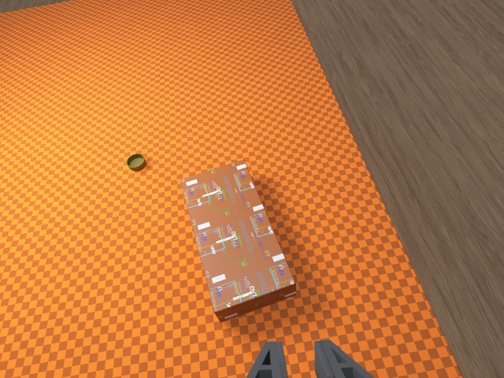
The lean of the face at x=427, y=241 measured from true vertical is 90 deg.
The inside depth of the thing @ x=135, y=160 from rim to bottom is 1.0 centimeters.
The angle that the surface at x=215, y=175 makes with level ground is 0 deg.
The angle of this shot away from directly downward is 36 deg.
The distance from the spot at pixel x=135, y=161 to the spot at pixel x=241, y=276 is 31.4 centimeters.
